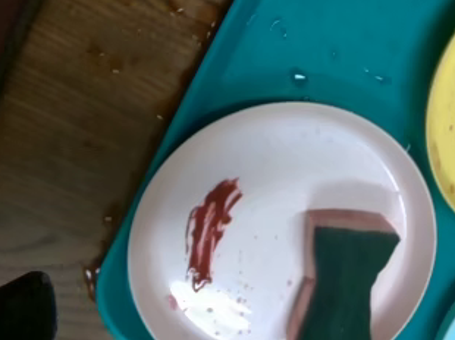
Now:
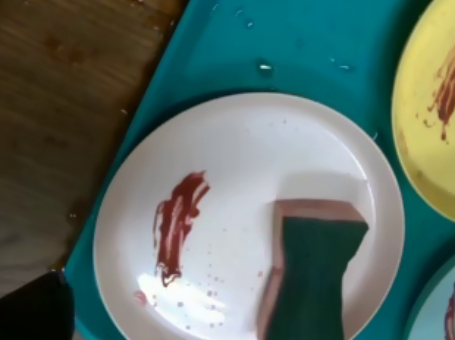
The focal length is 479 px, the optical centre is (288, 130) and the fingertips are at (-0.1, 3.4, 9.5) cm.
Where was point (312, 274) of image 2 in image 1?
[343, 284]
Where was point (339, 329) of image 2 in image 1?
out of view
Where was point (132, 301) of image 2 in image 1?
[163, 305]
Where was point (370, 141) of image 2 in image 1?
[403, 152]
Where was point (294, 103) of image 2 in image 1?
[328, 113]
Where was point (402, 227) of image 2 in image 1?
[434, 240]
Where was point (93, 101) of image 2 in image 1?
[131, 107]
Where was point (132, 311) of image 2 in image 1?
[163, 315]
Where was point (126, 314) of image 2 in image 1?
[157, 317]
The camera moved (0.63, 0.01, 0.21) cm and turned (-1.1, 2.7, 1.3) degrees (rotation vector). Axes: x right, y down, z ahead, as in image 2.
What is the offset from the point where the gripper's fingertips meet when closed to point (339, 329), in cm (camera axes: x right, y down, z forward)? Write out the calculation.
In image 1: out of view, so can't triangulate
Estimated depth: about 29.4 cm
Right of the camera = (x - centre x) * depth / focal length = (339 - 288) * 29.4 / 479 = 3.1 cm
Down from the camera = (y - centre y) * depth / focal length = (329 - 130) * 29.4 / 479 = 12.2 cm
Offset = (right, down, depth) - fingertips = (3.1, 12.2, 29.4) - (-0.1, 3.4, 9.5) = (3.2, 8.8, 19.9) cm
Between the fingers? no
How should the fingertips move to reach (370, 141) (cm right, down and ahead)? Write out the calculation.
In image 1: (403, 152)
Lens distortion: small
With the camera's turn undone = (403, 152) rotated by (1.1, -2.7, -1.3) degrees = (380, 140)
Disparity in x = 380 - 370 = 10 px
Pixels from centre = 380 - 288 = 92 px
Depth = (focal length * move right - pixels from centre * move ahead) / disparity = (479 * 0.63 - 92 * 0.21) / 10 = (301.77 - 19.32) / 10 = 282.45 / 10 = 28.2 cm
Right of the camera = (x - centre x) * depth / focal length = (370 - 288) * 28.2 / 479 = 4.8 cm
Down from the camera = (y - centre y) * depth / focal length = (141 - 130) * 28.2 / 479 = 0.6 cm
Offset = (right, down, depth) - fingertips = (4.8, 0.6, 28.2) - (-0.1, 3.4, 9.5) = (4.9, -2.8, 18.7) cm
Between the fingers? no
